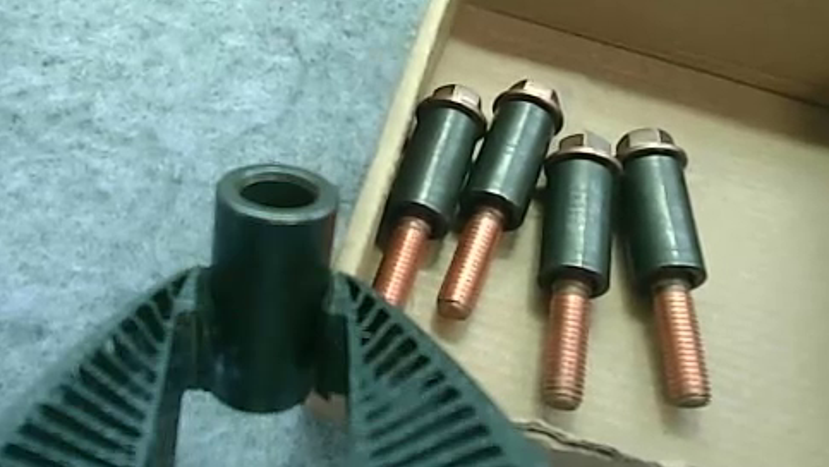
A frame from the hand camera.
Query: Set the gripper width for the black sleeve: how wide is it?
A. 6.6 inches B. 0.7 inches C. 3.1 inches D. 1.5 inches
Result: B
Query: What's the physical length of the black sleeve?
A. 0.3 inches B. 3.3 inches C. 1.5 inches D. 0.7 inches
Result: C
